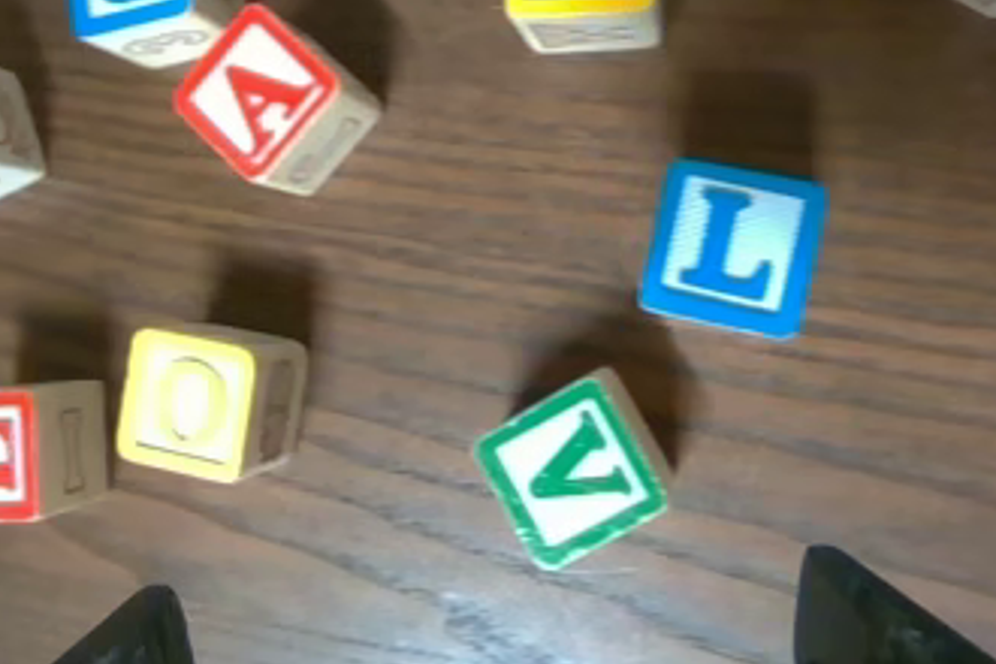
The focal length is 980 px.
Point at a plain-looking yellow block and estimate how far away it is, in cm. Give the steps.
Pixel: (215, 381)
Edges: (128, 389), (301, 417)
Span in the image = √((301 − 128)² + (417 − 389)²) = 175 px
Real span ≈ 4.0 cm
Distance from the camera = focal length × real span ÷ span in the image = 980 × 4.0 ÷ 175 = 22.4 cm
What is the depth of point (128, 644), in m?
0.081
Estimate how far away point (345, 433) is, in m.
0.237
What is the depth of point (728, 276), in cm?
18.7
